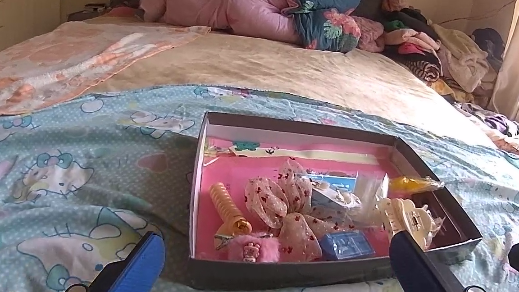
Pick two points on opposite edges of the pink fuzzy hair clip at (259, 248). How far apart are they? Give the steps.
Real size: about 3.8 cm
Edge pixels: (228, 249), (279, 248)
Size in pixels = sqrt((279 - 228)^2 + (249 - 248)^2) = 51 px
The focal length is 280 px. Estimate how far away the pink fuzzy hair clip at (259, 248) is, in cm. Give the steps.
Distance from the camera = focal length * real size / size in pixels = 280 * 3.8 / 51 = 20.9 cm
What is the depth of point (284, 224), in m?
0.23
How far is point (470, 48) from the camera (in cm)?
148.7
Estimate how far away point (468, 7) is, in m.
1.88
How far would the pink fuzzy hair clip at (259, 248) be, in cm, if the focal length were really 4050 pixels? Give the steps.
Distance from the camera = focal length * real size / size in pixels = 4050 * 3.8 / 51 = 301.8 cm
